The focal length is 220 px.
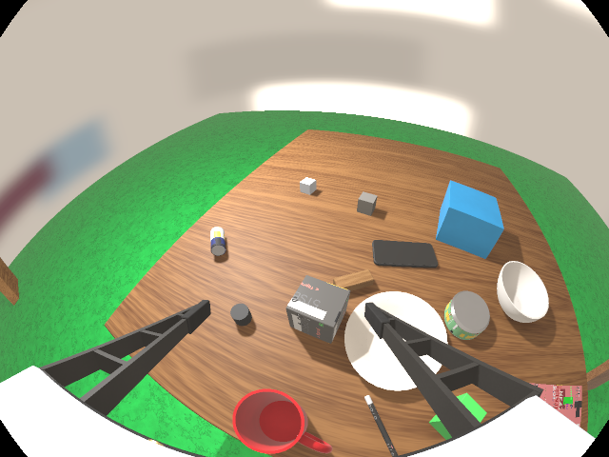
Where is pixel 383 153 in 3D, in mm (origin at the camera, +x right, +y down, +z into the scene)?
(321, -305, 840)

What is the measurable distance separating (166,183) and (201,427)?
2.367 m

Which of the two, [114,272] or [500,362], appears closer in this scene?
[500,362]

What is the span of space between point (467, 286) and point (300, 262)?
1.148 feet

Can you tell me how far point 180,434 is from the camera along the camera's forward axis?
535mm

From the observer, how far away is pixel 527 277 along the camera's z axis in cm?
30.2

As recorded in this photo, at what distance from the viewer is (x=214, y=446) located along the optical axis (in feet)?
1.721

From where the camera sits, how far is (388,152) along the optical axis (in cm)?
85.0

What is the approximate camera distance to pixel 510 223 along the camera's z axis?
0.488 metres

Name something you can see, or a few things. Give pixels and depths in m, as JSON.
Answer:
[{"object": "plate", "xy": [375, 349], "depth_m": 0.289}, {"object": "block", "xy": [355, 280], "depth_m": 0.373}, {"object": "box", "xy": [318, 308], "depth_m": 0.287}, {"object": "cap", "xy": [241, 314], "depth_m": 0.326}, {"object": "pen", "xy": [381, 427], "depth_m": 0.197}, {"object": "phone", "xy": [403, 254], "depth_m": 0.424}]

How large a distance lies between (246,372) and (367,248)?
0.328 metres

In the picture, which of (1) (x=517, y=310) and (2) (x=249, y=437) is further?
(1) (x=517, y=310)

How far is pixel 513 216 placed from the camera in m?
0.511

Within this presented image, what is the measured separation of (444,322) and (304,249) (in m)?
0.309

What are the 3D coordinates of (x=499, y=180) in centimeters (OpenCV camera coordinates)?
(84.5, -20.9, 69.6)

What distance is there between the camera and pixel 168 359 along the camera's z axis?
0.910 ft

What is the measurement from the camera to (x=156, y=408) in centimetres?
60.2

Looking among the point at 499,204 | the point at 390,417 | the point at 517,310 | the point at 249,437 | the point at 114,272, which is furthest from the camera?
the point at 114,272
